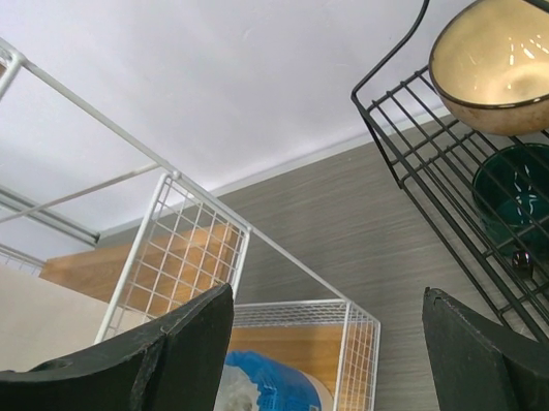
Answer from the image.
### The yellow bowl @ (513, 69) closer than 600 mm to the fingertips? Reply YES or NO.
YES

